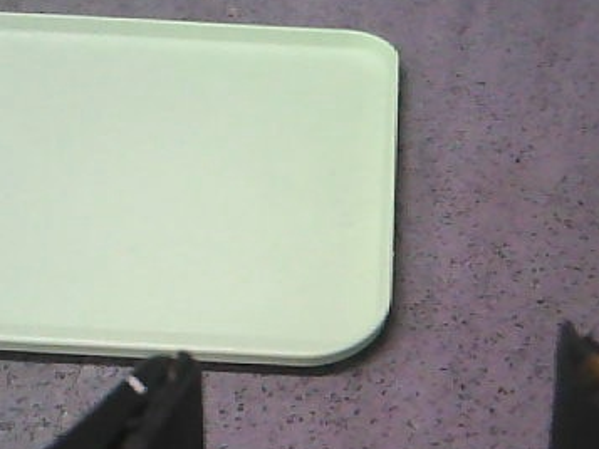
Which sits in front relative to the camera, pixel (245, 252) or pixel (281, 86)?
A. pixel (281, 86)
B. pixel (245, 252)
B
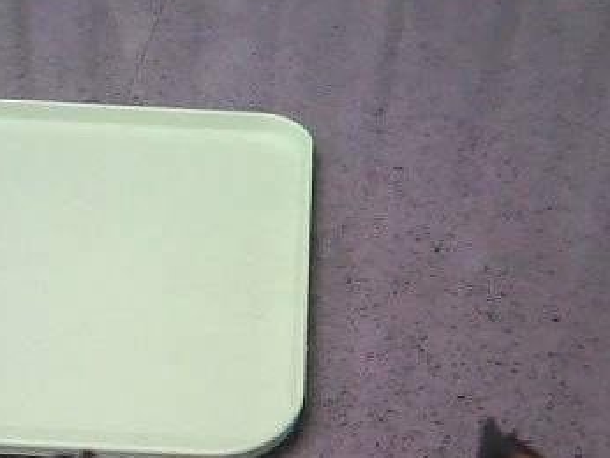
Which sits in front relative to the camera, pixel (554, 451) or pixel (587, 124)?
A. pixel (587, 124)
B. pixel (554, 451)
B
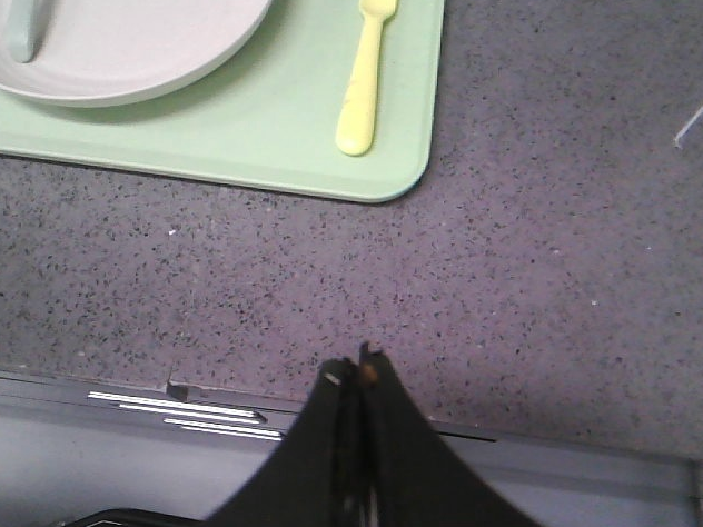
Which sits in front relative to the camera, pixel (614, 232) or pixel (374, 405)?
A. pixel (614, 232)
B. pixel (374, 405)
B
